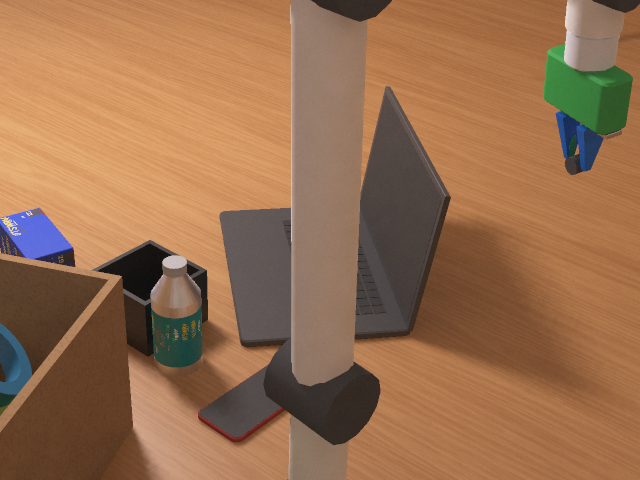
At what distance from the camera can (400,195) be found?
4.891 ft

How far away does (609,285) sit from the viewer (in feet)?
5.10

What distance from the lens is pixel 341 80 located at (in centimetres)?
81.0

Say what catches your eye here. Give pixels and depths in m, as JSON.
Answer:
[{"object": "bottle", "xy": [176, 320], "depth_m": 1.287}, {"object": "phone", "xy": [241, 409], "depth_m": 1.274}]

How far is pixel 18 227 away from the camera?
1.50m

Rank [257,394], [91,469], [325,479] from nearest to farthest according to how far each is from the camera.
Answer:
[325,479]
[91,469]
[257,394]

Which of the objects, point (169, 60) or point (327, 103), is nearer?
point (327, 103)

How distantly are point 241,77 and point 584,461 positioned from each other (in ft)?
3.96

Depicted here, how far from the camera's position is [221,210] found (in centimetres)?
169.7

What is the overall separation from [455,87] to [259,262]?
2.630 ft

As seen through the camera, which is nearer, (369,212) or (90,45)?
(369,212)

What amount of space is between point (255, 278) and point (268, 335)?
0.14 m

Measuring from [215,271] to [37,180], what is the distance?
1.361 feet

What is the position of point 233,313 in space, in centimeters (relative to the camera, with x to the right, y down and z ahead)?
(-12.2, 10.4, 145.6)

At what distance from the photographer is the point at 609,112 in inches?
43.87

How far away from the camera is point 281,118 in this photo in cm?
200.2

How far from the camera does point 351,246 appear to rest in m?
0.91

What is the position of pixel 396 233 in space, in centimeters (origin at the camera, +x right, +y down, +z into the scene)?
(11.1, -0.9, 149.6)
